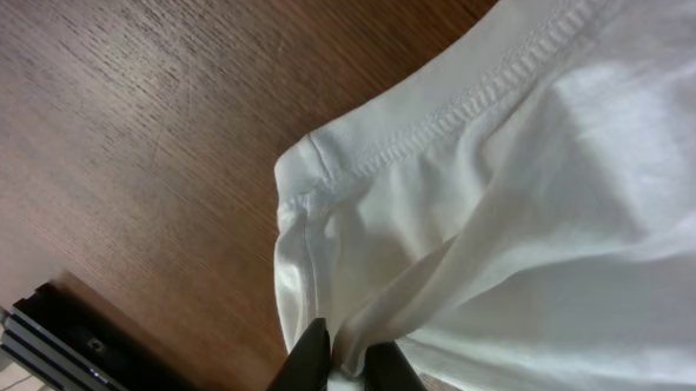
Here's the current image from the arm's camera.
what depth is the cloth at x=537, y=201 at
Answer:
13 cm.
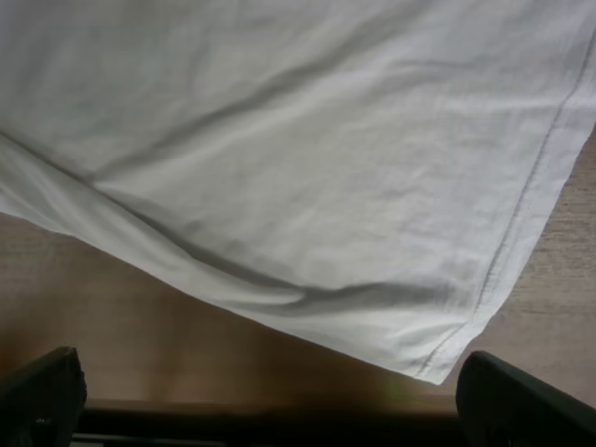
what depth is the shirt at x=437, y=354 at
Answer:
30 cm.
